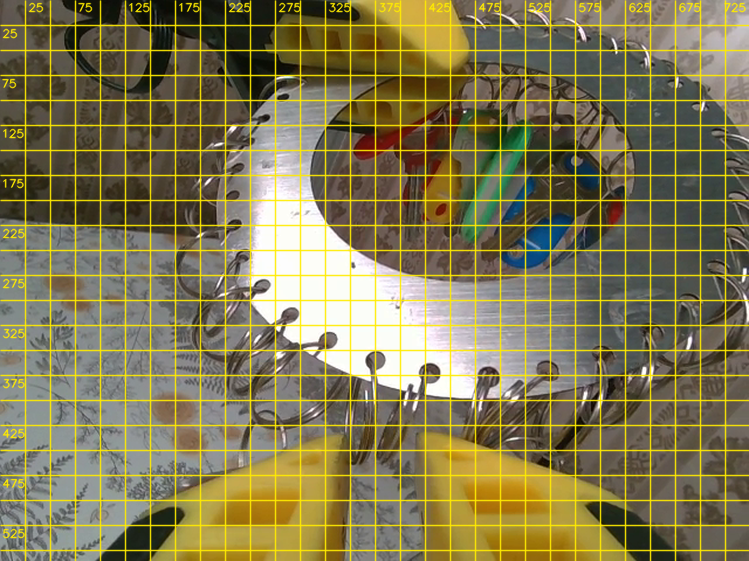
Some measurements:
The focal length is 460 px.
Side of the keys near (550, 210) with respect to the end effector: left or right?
Right.

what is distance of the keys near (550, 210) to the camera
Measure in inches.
6.2 inches.

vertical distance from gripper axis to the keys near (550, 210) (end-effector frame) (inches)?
1.0 inches up.

